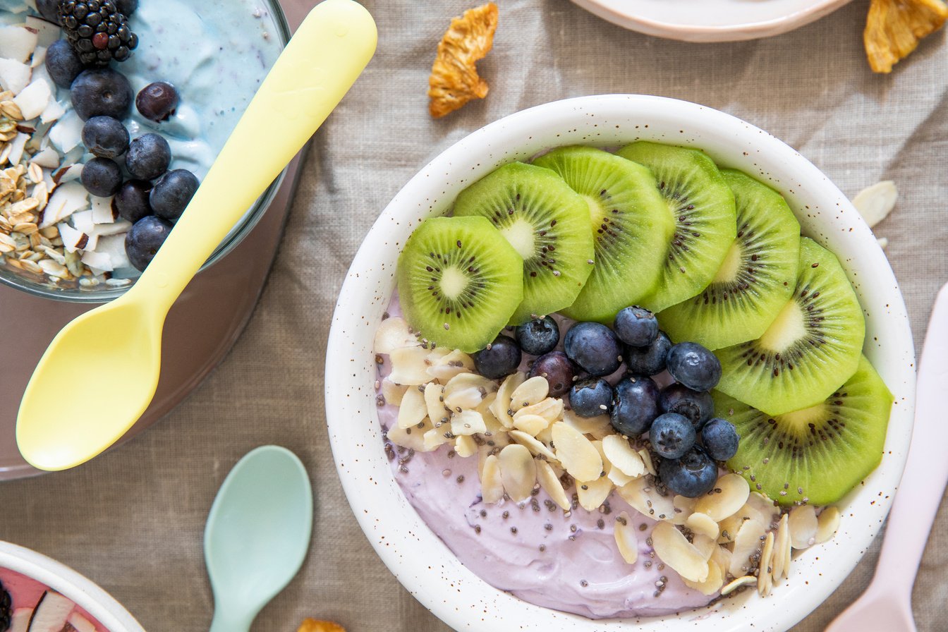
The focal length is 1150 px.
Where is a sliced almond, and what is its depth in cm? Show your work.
Position in the image: (781, 549)
Endpoints: (777, 581), (785, 513)
Size in pixels = sqrt((785 - 777)^2 + (581 - 513)^2) = 68 px
Physical size: about 1.8 cm
Depth = focal length * physical size / size in pixels = 1150 * 1.8 / 68 = 30.4 cm
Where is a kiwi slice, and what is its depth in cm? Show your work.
Position in the image: (743, 272)
Endpoints: (707, 345), (781, 196)
Size in pixels = sqrt((781 - 707)^2 + (345 - 196)^2) = 166 px
Physical size: about 4.4 cm
Depth = focal length * physical size / size in pixels = 1150 * 4.4 / 166 = 30.5 cm
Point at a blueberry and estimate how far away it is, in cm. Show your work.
Position in the image: (101, 94)
Endpoints: (69, 90), (131, 96)
Size in pixels = sqrt((131 - 69)^2 + (96 - 90)^2) = 62 px
Physical size: about 1.7 cm
Depth = focal length * physical size / size in pixels = 1150 * 1.7 / 62 = 31.5 cm
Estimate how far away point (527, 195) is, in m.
0.30
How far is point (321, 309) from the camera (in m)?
0.36
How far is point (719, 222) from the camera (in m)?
0.30
